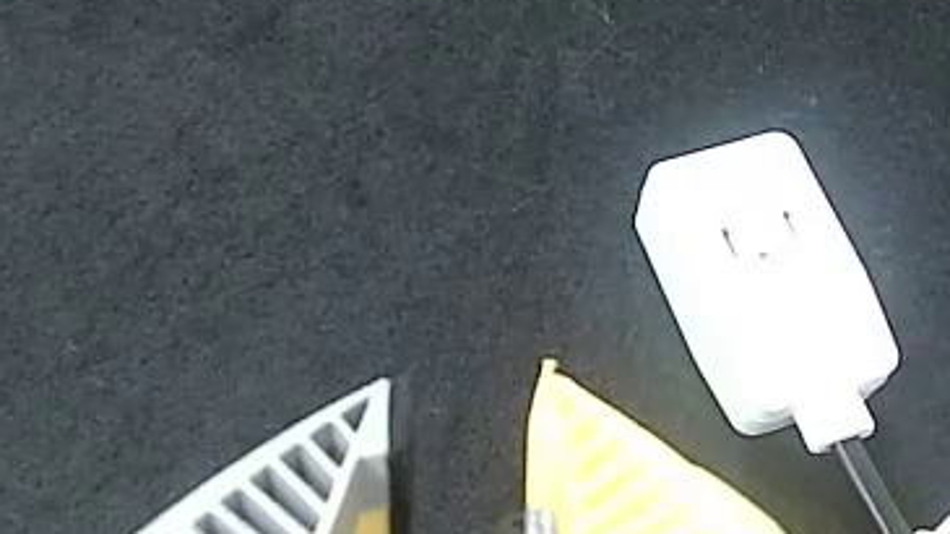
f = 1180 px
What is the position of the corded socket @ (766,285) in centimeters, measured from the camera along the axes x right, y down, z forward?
(5.2, 1.2, 20.3)
